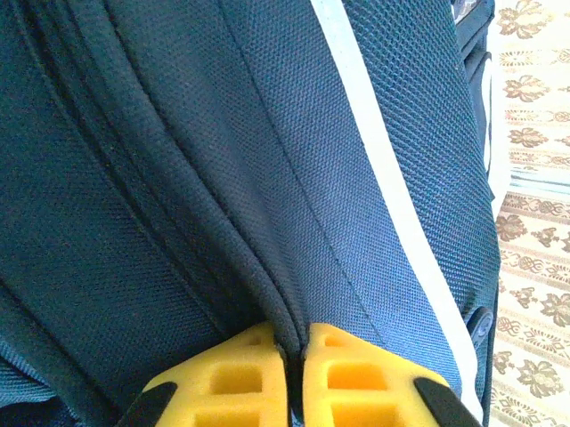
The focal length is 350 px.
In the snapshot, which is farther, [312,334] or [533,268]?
[533,268]

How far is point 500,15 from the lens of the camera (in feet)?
1.60

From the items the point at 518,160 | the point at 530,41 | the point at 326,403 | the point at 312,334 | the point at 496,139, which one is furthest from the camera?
the point at 518,160

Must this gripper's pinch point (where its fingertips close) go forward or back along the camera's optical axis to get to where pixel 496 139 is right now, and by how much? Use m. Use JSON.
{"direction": "forward", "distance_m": 0.516}

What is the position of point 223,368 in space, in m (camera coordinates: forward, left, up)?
(0.070, 0.013, -0.032)

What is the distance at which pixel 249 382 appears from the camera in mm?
67

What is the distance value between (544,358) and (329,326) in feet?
2.52

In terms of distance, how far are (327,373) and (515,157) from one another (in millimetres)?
857

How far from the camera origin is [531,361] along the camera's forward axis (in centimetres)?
65.2

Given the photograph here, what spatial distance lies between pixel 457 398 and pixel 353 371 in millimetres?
20

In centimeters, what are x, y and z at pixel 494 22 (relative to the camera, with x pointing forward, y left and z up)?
(47.5, -28.6, 26.5)

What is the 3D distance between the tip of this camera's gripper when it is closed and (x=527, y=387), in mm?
759

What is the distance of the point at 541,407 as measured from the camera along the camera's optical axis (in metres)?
0.62

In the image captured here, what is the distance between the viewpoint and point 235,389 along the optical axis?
0.07 m

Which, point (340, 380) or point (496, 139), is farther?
point (496, 139)

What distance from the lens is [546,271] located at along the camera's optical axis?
2.316ft

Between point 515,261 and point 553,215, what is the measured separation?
0.13m

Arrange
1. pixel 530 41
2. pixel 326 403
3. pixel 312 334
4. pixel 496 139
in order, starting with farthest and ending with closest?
pixel 496 139 → pixel 530 41 → pixel 312 334 → pixel 326 403

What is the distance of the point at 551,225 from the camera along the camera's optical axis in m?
0.74

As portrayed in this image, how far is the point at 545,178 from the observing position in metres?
0.77

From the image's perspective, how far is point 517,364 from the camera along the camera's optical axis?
0.66 meters

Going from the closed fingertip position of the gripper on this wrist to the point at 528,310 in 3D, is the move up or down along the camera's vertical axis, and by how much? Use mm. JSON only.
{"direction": "down", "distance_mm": 159}

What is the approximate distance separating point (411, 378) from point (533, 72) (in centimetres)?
66.0

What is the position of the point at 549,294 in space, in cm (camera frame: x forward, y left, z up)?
(68.5, -52.3, -16.2)

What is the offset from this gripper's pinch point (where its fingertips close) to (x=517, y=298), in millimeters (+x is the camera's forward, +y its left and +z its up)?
(616, -473, -140)

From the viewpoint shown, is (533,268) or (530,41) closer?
(530,41)

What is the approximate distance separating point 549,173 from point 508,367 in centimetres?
42.5
